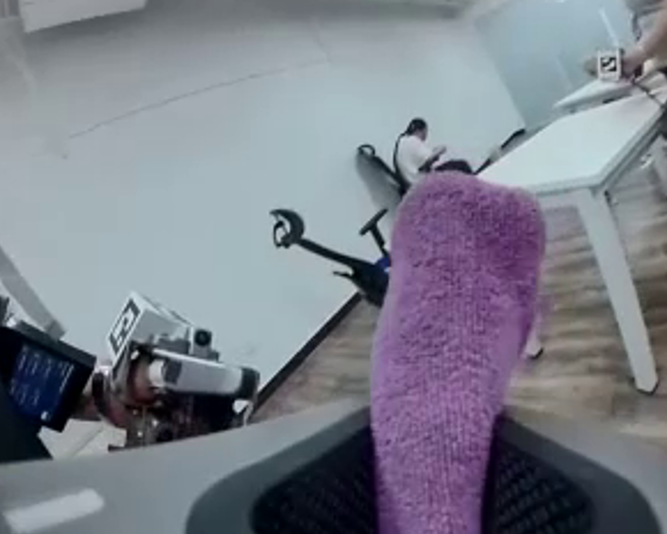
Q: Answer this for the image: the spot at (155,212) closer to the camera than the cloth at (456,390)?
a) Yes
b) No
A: b)
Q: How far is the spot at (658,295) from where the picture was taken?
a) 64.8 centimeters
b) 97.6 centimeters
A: b)
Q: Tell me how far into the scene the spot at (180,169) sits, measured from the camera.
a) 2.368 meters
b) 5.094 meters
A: a)
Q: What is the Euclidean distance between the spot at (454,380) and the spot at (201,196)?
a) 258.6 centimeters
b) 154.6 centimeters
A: a)
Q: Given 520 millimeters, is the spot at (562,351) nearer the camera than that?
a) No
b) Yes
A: a)
